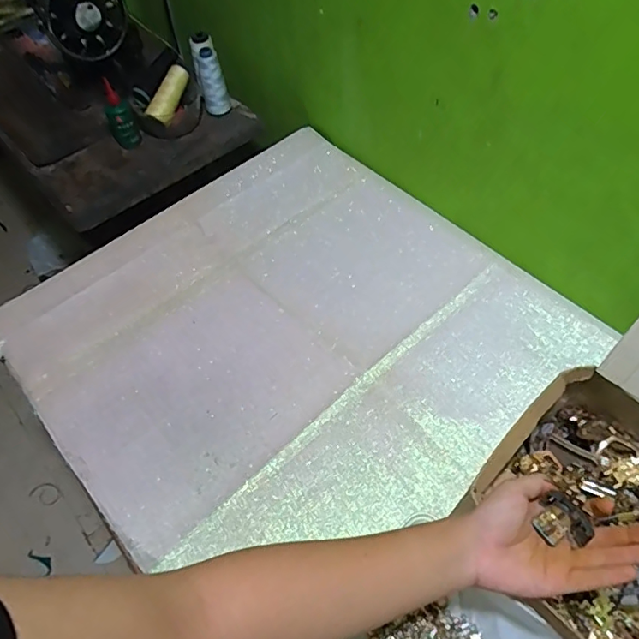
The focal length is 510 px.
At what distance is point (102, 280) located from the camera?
2.411ft

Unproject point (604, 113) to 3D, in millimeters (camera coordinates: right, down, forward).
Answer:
(286, -207, 509)

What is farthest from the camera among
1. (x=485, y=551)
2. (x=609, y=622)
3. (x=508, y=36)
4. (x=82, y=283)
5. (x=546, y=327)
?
(x=82, y=283)

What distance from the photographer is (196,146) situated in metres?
0.928

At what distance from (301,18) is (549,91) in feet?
1.480

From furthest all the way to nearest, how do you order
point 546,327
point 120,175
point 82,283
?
point 120,175
point 82,283
point 546,327

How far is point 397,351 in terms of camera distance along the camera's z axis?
64.9 cm

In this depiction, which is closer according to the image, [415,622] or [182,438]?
[415,622]

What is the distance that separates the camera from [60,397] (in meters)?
0.639

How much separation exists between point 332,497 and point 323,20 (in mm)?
676

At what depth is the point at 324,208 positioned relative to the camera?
804 millimetres

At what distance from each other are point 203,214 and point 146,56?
0.455 m

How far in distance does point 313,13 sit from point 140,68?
43.2 centimetres

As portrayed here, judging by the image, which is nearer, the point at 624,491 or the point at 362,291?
the point at 624,491

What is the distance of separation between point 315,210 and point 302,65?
10.33 inches

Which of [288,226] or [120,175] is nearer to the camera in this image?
[288,226]

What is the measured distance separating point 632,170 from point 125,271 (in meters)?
0.651

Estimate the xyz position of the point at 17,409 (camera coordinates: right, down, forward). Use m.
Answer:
(-0.884, 0.265, 1.482)

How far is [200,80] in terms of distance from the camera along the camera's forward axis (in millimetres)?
938

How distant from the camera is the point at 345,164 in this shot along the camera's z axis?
0.843 metres

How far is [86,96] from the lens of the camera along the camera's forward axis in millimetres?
1005

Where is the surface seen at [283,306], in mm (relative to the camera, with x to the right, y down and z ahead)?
(-50, -19, 708)

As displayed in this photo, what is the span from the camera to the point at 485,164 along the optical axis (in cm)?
66.2
